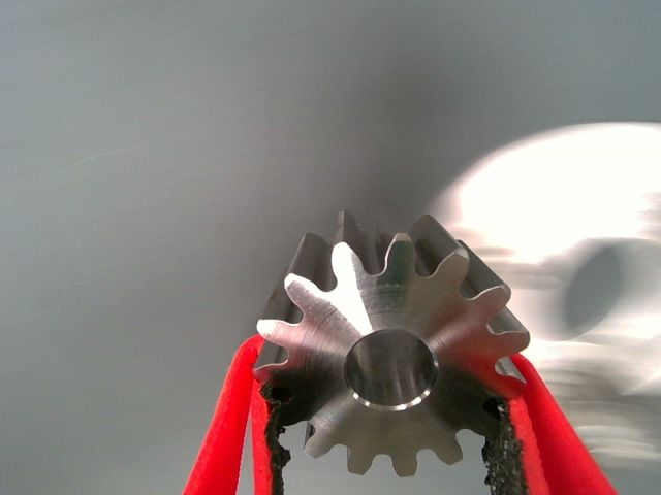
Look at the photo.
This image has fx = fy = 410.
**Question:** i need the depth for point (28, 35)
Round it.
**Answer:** 14cm

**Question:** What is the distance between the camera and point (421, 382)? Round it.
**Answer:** 7cm

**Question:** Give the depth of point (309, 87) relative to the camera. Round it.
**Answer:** 15cm

